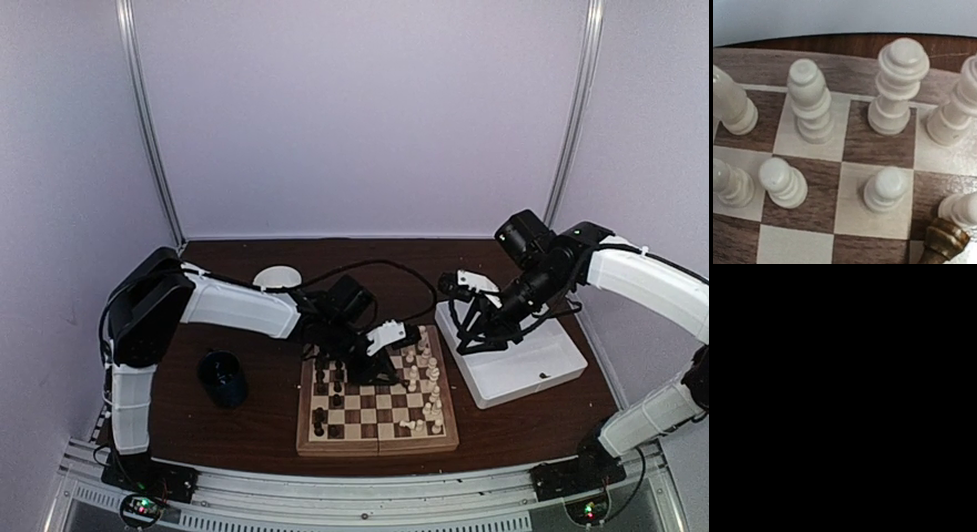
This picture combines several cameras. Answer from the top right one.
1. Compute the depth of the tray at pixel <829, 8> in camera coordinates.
15.0 cm
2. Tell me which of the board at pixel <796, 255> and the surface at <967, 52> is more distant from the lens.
the surface at <967, 52>
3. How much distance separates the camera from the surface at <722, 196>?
9.7 cm
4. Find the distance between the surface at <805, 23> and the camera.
16.0 cm
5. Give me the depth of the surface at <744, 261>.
9.8 cm
